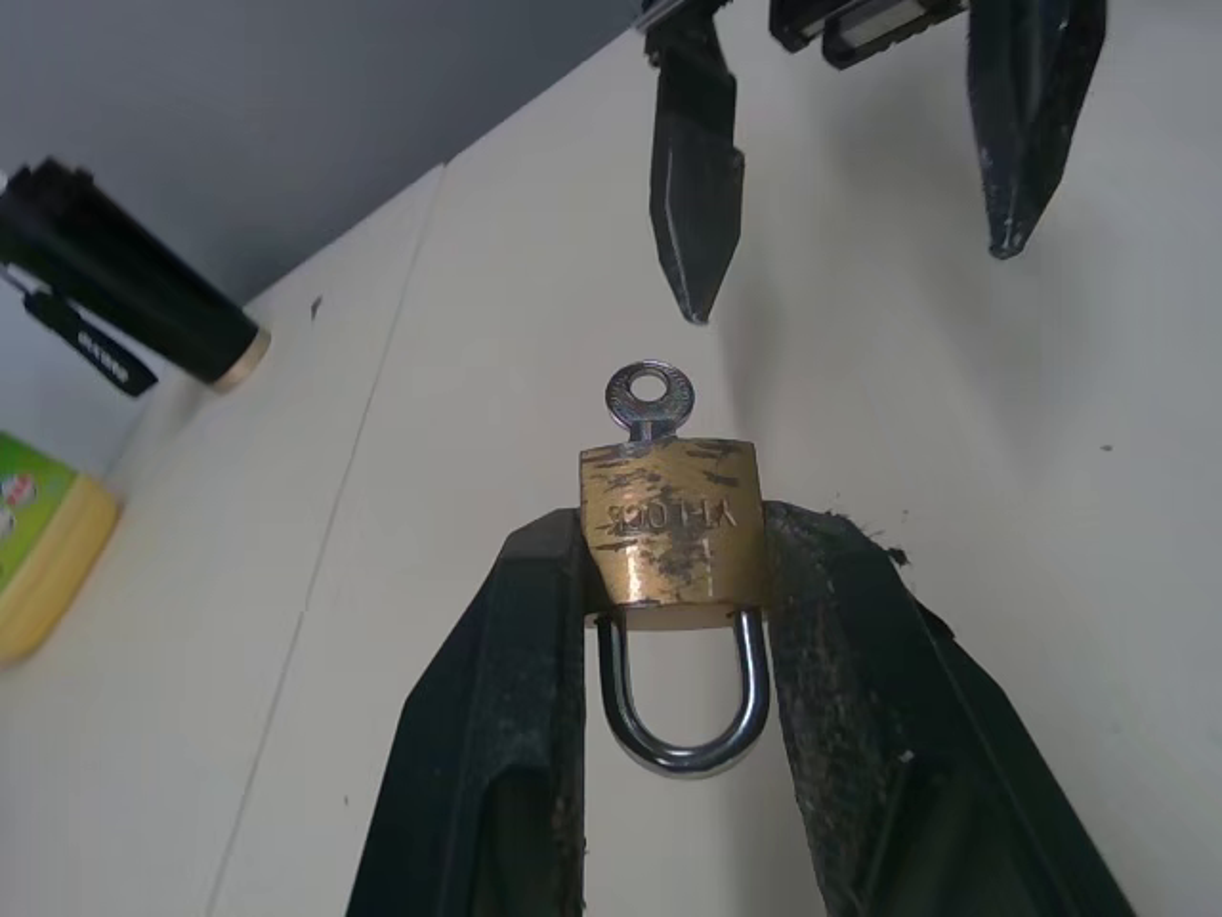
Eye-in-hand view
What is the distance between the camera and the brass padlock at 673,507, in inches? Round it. 4
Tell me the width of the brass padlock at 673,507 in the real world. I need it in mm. 20
